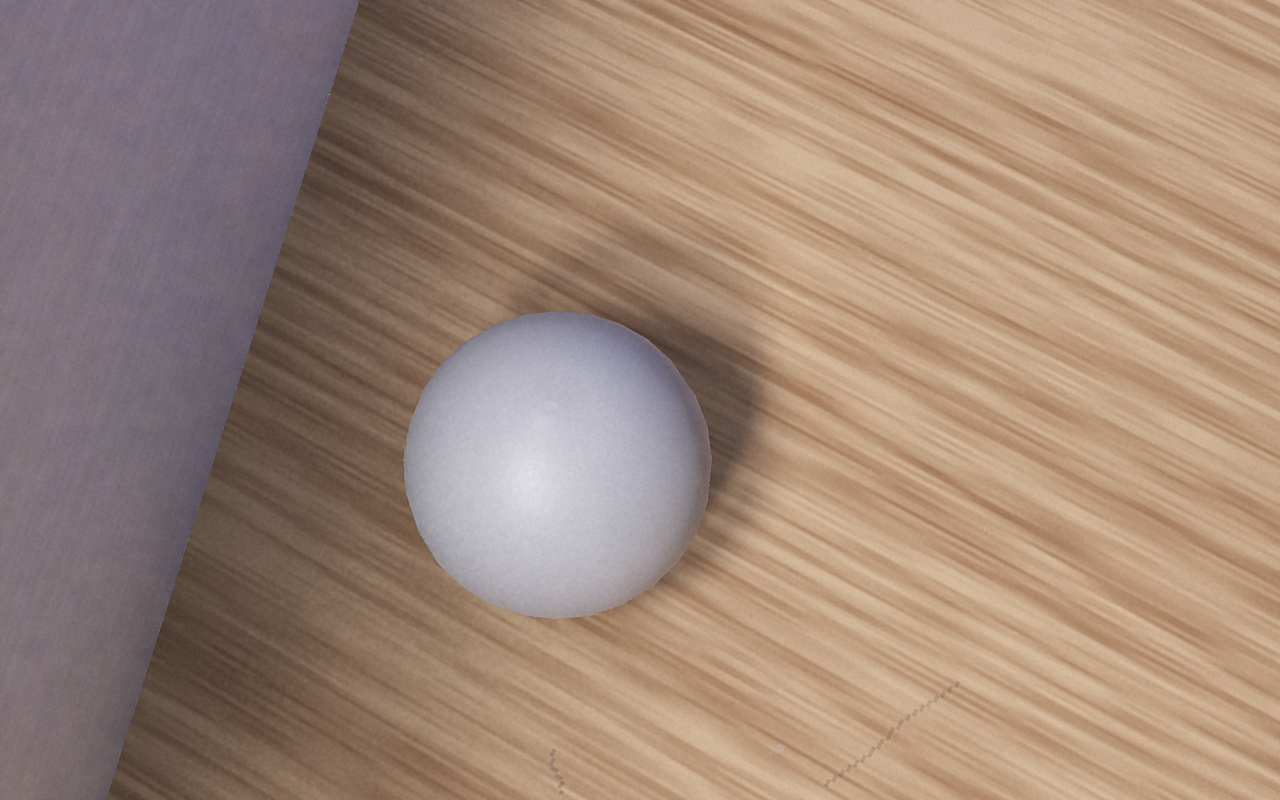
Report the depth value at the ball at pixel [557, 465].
Roughly 330 millimetres.

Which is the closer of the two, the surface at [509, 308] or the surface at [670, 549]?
The surface at [670, 549].

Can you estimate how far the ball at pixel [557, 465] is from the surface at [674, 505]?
Roughly 24 millimetres.

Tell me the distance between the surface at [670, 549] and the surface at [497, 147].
Roughly 113 millimetres.

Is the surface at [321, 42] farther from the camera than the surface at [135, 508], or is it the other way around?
The surface at [321, 42].

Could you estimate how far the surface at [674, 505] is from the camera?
Roughly 340 millimetres.

